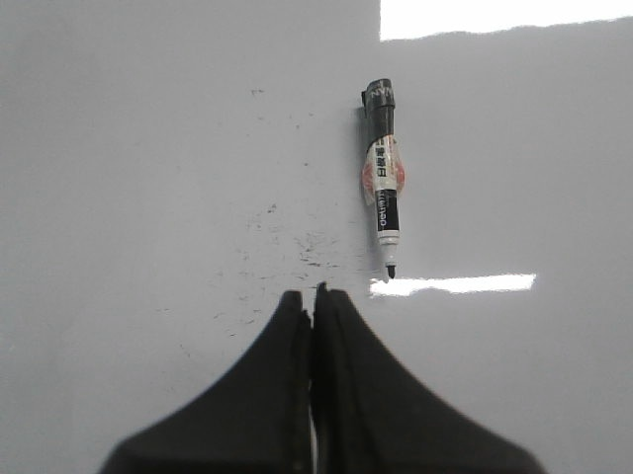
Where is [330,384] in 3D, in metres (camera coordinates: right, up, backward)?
(0.002, -0.028, -0.080)

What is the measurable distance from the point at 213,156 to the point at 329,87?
101 millimetres

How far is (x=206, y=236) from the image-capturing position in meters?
0.35

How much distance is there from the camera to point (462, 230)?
0.34 meters

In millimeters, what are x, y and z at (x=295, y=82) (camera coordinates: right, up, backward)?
(-17, 101, -367)

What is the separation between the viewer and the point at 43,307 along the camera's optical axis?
1.121ft

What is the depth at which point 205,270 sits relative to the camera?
342mm

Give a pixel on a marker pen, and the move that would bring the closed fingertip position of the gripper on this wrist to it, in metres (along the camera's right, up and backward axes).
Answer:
(384, 187), offset (0.045, 0.053, -0.206)

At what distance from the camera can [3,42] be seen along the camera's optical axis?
387 mm

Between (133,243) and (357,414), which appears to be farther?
(133,243)

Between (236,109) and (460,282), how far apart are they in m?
0.20

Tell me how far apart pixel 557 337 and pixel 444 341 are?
7.1cm

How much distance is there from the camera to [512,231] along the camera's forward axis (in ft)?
1.10

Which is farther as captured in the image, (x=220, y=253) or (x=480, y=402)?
(x=220, y=253)

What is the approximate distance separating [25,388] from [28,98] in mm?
213

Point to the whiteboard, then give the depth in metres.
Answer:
(130, 148), 0.363 metres

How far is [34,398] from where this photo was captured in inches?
12.90

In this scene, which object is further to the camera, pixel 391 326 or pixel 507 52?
pixel 507 52

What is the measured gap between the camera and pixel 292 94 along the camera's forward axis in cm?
36.5
